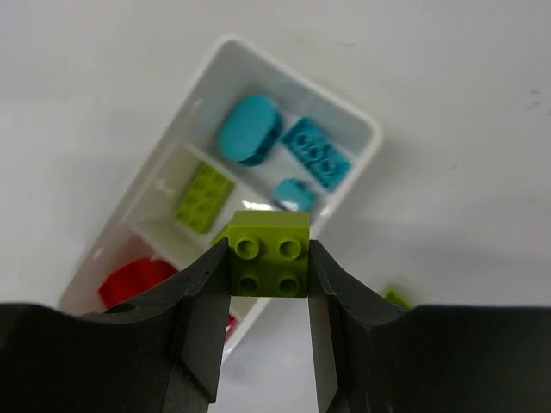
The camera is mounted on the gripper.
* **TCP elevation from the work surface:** 173 mm
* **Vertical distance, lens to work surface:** 318 mm
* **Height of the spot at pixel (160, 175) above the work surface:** 69 mm
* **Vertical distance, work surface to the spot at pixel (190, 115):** 77 mm
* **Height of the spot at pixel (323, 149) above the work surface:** 24 mm
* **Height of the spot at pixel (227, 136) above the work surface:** 37 mm
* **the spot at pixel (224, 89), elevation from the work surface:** 60 mm
